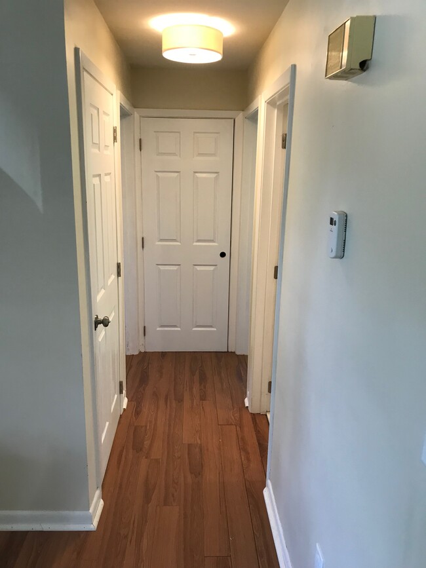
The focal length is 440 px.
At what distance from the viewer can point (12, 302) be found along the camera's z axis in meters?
1.78

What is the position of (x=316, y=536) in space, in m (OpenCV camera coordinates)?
(0.33, 0.81, 1.39)

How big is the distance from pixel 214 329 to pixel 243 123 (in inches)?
69.7

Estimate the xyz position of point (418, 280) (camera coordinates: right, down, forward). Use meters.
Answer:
(0.37, -0.01, 0.79)

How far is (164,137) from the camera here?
3533mm

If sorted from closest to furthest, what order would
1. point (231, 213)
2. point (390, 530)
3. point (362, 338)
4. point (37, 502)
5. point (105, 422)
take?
point (390, 530), point (362, 338), point (37, 502), point (105, 422), point (231, 213)

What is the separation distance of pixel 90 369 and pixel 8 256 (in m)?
0.61

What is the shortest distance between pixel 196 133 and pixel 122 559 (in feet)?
9.66

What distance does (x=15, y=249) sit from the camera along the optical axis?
1727 mm

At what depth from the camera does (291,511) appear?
1727 millimetres

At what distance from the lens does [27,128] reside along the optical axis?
1.62 meters

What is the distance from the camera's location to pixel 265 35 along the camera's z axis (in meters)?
2.44

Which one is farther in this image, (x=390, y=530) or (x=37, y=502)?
(x=37, y=502)

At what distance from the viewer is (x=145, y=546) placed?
1.93 metres

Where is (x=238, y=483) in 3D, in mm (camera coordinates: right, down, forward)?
(139, 1067, 2336)

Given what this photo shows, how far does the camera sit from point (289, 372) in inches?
71.3

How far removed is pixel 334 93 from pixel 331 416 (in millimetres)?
939

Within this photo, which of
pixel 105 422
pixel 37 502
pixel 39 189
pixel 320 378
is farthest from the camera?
pixel 105 422

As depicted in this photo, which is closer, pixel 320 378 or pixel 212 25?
pixel 320 378

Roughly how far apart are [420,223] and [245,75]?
3074 mm

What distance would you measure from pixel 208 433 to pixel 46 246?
5.38 feet

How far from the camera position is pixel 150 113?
346 cm

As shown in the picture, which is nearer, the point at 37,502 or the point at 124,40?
the point at 37,502
